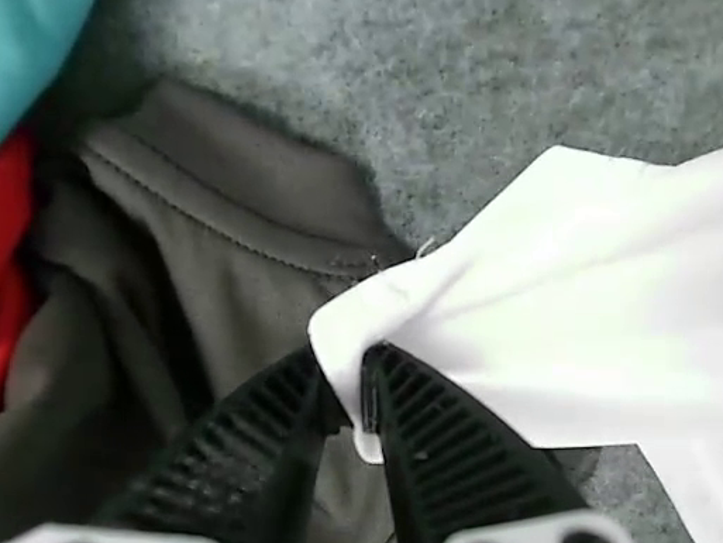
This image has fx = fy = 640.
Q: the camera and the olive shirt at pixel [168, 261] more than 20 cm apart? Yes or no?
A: No.
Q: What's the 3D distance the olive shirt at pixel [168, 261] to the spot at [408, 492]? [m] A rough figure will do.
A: 0.07 m
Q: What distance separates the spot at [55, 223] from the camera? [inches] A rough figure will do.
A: Looks like 5 in.
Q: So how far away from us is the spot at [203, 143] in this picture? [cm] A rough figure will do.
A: Somewhere near 13 cm.
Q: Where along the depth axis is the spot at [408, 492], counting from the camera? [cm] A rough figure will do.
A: Roughly 9 cm from the viewpoint.
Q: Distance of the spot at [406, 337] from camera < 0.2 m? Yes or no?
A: Yes.
